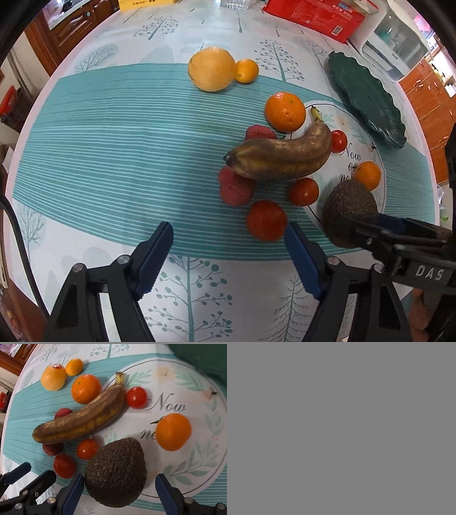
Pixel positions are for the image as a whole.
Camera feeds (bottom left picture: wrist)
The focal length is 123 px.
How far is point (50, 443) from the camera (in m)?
0.142
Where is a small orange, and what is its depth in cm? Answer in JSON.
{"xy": [173, 431], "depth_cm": 10.7}
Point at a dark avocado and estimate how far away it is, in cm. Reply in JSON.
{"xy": [116, 472], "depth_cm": 10.2}
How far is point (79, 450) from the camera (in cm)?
15.0
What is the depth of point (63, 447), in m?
0.184
